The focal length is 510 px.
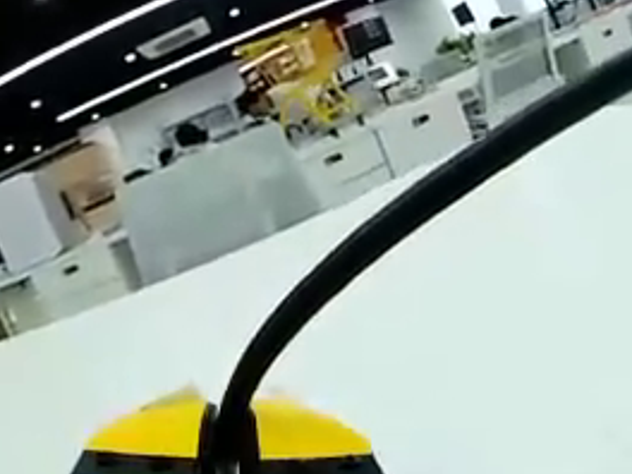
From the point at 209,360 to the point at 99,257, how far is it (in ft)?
5.797

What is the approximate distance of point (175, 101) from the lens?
184.20 inches

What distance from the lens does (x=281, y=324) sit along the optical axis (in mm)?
86

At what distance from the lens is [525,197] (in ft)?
1.375

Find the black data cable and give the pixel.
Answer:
[250, 369]

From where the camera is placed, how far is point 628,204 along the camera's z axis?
303 millimetres

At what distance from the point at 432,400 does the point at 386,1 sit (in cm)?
558.4

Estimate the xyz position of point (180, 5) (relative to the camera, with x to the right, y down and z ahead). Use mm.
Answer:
(-1229, -2152, 4252)

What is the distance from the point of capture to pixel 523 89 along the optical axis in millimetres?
2072

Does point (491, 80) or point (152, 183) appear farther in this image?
point (491, 80)

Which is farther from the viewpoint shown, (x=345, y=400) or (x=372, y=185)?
(x=372, y=185)

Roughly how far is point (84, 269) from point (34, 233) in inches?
11.12

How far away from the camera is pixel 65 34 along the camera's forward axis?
407.1 centimetres

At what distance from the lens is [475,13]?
4.888 meters

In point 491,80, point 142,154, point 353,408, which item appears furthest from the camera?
point 142,154

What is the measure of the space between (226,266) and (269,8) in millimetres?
4420

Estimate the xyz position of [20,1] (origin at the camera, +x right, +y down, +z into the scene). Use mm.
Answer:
(-2352, -1866, 3239)

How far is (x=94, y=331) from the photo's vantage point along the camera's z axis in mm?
568
